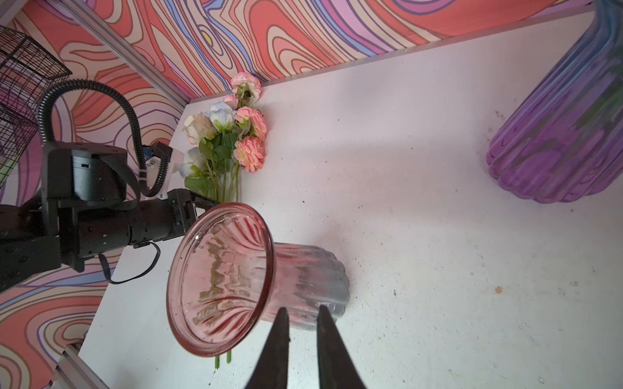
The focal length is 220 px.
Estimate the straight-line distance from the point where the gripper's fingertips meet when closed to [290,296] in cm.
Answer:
11.0

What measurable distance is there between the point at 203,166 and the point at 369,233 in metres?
0.403

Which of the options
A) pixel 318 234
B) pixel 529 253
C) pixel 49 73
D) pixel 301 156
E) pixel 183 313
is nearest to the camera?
pixel 183 313

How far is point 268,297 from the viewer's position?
134 millimetres

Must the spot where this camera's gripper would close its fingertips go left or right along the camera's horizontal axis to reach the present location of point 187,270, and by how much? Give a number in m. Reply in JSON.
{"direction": "left", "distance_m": 0.090}

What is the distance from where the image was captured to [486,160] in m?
0.290

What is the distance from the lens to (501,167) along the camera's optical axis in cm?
26.3

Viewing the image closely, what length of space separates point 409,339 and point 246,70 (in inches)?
25.83

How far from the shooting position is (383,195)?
34.1cm

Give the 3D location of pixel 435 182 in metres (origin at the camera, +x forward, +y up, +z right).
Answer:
(0.315, 0.015, 0.198)

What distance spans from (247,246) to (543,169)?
1.010 feet

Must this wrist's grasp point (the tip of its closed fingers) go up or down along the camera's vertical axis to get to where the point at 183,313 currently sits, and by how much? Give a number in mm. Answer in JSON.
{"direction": "down", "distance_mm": 33}

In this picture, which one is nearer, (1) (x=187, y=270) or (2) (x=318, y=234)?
(1) (x=187, y=270)

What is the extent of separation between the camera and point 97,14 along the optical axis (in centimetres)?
56.0

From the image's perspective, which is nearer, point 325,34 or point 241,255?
point 241,255

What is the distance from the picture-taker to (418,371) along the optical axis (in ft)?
0.822

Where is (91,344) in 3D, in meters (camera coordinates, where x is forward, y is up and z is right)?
(0.513, -0.334, -0.490)

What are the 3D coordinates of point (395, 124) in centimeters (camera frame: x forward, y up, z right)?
(37.7, 11.2, 16.8)

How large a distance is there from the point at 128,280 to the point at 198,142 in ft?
1.177

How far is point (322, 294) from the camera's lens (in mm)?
236

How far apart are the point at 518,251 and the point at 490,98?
21.2 centimetres

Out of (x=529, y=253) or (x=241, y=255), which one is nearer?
(x=241, y=255)

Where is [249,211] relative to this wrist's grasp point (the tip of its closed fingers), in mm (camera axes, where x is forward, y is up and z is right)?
(73, 37, -37)

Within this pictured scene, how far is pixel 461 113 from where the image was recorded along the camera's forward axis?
0.335m

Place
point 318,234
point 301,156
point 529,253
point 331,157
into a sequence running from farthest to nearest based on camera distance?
1. point 301,156
2. point 331,157
3. point 318,234
4. point 529,253

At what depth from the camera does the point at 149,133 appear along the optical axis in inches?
27.82

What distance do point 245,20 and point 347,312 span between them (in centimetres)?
58.0
